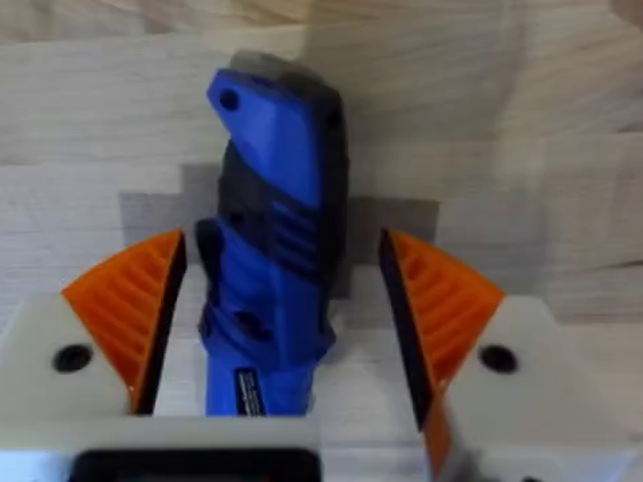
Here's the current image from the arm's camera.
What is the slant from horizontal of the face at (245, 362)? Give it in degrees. approx. 9 degrees
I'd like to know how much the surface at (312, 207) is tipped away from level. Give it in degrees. approx. 18 degrees
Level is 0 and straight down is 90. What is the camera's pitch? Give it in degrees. approx. 60 degrees
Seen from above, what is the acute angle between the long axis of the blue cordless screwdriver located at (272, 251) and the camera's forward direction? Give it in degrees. approx. 7 degrees
